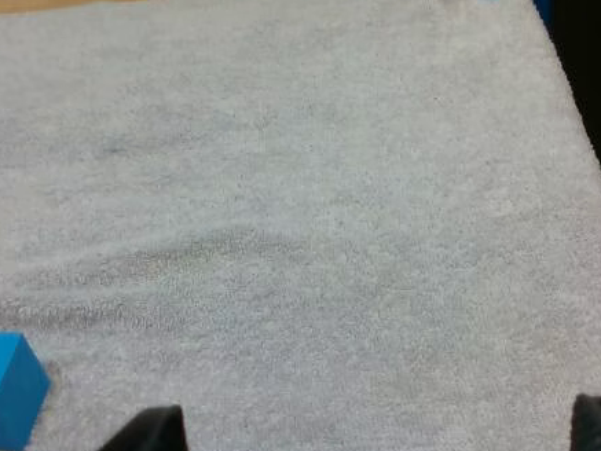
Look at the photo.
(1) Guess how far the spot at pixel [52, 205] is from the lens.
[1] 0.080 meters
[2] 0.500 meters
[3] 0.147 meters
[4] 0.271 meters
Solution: 2
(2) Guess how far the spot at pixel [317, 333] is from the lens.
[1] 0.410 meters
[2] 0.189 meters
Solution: 1
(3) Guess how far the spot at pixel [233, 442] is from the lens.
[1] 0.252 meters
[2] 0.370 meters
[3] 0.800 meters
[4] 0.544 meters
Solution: 2
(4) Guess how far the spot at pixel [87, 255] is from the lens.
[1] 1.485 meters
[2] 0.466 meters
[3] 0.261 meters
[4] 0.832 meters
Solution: 2
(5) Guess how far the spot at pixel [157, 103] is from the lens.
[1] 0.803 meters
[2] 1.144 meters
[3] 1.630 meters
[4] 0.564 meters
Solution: 4
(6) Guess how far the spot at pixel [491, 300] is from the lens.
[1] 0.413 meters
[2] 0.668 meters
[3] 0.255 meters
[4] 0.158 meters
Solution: 1
